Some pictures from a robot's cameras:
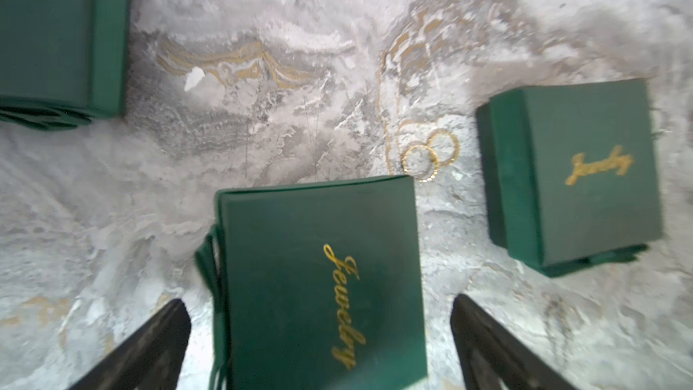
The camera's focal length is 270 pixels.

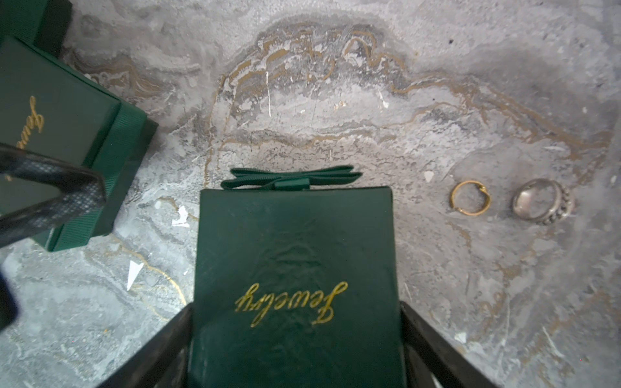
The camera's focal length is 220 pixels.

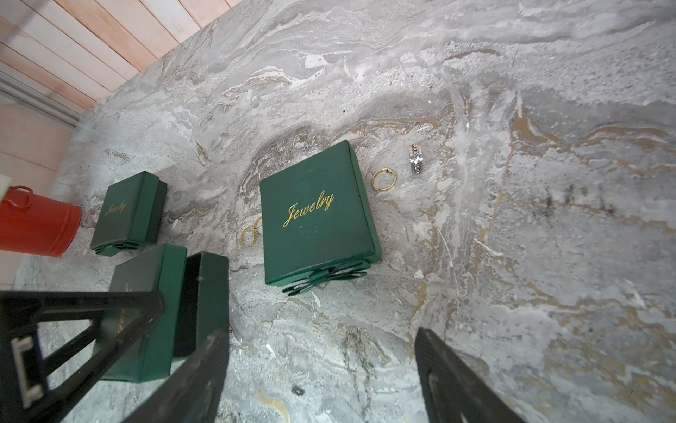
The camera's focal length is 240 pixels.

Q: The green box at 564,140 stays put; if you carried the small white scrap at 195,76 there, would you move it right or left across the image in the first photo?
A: right
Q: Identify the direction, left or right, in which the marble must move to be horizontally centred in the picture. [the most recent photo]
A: left
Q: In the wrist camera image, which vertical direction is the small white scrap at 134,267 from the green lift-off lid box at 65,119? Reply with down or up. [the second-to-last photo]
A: down
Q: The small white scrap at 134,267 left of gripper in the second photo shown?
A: yes
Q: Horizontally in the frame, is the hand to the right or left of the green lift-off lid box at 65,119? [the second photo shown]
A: right
